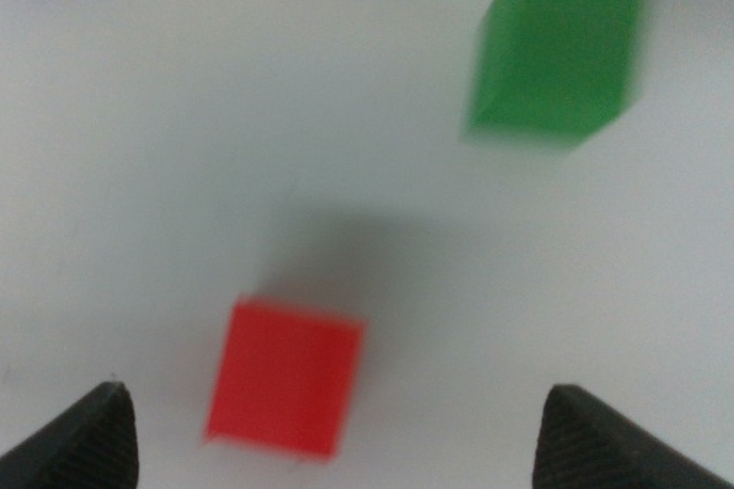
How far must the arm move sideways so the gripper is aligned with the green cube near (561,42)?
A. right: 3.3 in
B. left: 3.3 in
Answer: A
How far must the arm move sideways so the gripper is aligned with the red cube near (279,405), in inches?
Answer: left: 0.5 in
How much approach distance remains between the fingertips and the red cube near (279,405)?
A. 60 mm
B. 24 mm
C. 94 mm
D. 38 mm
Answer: C
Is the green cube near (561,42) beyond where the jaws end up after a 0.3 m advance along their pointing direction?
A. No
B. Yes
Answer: A
